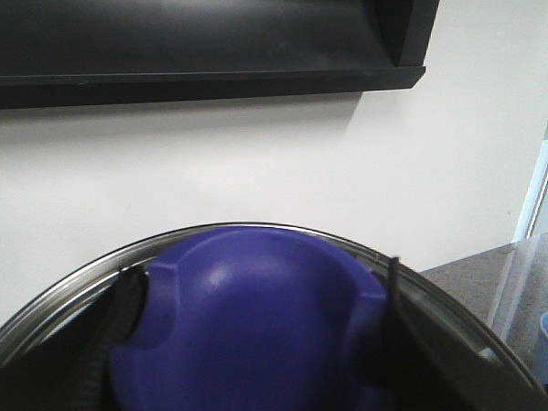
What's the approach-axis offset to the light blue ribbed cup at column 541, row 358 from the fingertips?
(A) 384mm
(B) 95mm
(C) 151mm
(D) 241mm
(D) 241mm
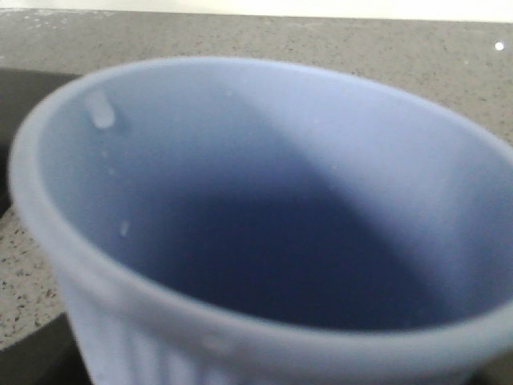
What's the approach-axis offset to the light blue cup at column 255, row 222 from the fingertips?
9mm.
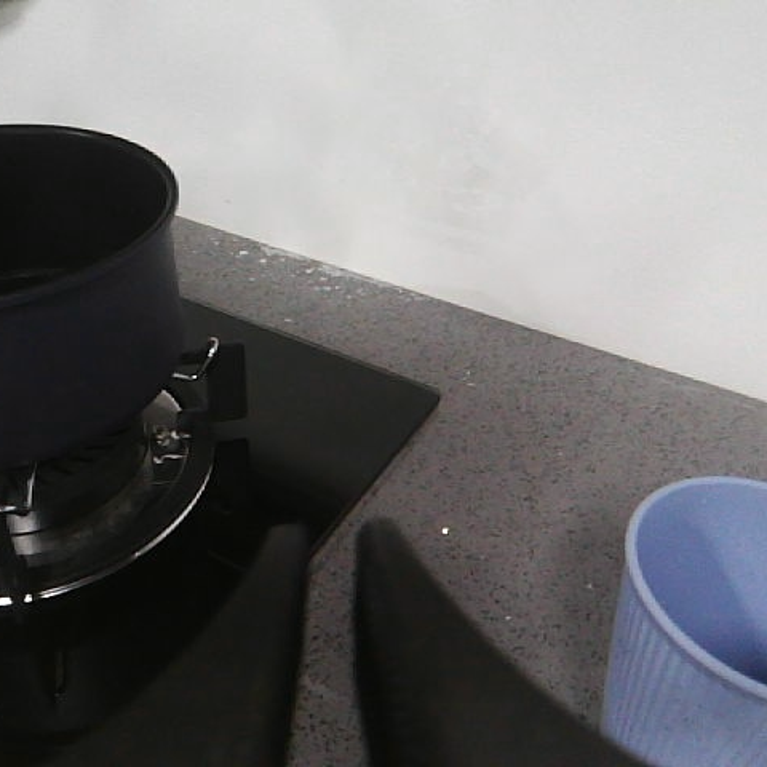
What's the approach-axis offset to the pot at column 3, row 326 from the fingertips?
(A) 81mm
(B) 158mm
(B) 158mm
